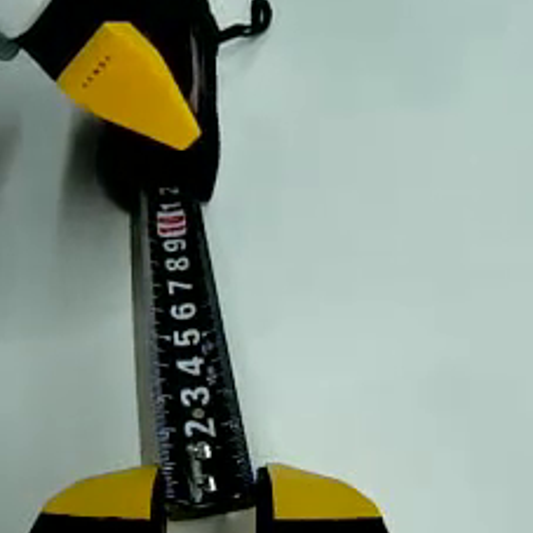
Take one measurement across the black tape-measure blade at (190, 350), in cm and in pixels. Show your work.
Actual size ~ 2.3 cm
Endpoints: (147, 358), (226, 344)
Size in the image = sqrt((226 - 147)**2 + (358 - 344)**2) = 80 px
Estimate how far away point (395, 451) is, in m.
0.135
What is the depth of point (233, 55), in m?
0.313
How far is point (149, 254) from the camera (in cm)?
17.2
